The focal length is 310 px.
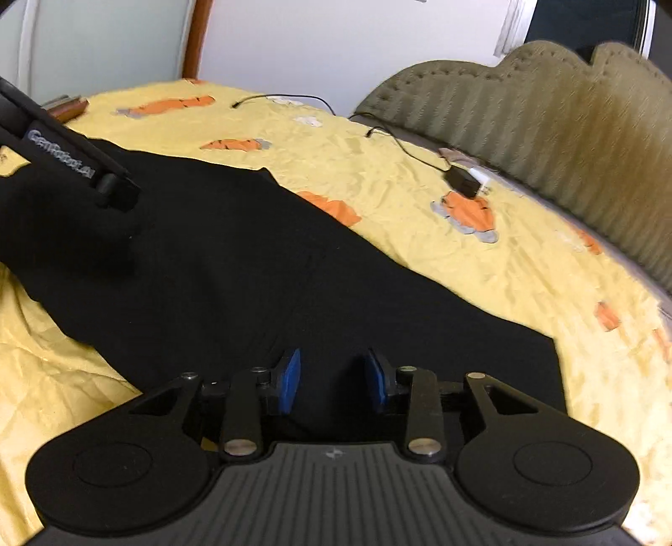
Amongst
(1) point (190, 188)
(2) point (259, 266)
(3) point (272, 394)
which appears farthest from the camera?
(1) point (190, 188)

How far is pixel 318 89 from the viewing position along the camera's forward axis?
1.007m

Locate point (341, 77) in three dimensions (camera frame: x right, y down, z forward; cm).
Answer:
(2.7, -74.2, 95.9)

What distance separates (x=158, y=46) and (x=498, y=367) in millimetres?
1430

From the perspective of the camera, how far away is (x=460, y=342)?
20.4 centimetres

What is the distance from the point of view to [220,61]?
1.016m

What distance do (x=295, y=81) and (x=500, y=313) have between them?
1135mm

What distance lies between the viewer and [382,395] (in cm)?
9.8

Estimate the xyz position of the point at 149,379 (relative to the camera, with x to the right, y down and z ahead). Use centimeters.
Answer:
(-9.1, 4.8, 13.0)

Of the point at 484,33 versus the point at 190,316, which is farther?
the point at 484,33

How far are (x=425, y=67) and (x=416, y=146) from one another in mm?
451

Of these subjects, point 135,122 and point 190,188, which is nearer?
point 190,188

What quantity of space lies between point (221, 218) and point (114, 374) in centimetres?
14.6

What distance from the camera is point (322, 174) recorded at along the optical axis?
0.374 metres

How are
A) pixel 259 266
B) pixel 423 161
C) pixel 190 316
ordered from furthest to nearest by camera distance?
1. pixel 423 161
2. pixel 259 266
3. pixel 190 316

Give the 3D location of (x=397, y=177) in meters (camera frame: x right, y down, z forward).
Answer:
(0.096, -0.159, 0.448)

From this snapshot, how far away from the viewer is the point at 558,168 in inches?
34.03

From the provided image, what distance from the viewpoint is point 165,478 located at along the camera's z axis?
0.043 m

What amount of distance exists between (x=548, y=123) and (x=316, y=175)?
0.962m

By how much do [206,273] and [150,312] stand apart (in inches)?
1.78

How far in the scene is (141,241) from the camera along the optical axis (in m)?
0.190

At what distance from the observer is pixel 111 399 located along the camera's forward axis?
11.7 centimetres

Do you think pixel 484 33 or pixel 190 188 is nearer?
pixel 190 188
